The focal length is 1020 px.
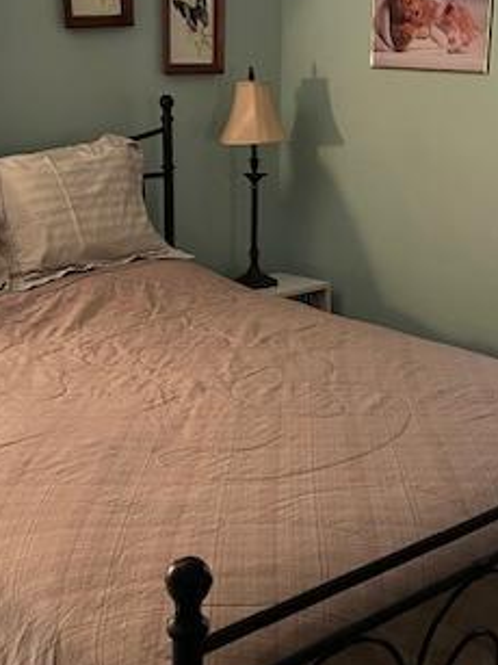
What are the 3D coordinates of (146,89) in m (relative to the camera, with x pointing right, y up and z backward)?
(-0.38, 0.89, -3.72)

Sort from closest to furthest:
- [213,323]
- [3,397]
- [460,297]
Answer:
[3,397], [213,323], [460,297]

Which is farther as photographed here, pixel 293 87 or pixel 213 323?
pixel 293 87

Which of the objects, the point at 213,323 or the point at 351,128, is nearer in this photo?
the point at 213,323

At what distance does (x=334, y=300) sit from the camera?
13.6ft

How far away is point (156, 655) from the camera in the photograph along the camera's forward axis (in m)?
1.38

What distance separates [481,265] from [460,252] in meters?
0.10

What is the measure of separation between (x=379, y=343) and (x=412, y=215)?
119cm

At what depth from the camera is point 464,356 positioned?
262cm

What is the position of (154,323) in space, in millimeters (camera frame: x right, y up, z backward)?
(-257, 25, -2798)

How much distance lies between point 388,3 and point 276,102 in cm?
70

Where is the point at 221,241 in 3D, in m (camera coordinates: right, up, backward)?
(-0.11, 0.37, -4.11)

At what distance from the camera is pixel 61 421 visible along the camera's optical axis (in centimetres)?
211

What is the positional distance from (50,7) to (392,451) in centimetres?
216

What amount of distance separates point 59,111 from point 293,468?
203 cm

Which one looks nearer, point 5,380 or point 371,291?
point 5,380

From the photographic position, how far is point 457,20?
3.46 meters

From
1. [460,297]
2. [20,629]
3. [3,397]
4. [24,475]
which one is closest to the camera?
[20,629]

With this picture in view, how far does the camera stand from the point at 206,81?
3.90 meters

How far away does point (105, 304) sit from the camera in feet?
9.54

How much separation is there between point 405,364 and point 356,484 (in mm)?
737

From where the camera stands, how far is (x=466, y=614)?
5.30 ft

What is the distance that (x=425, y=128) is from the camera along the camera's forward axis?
3.65m
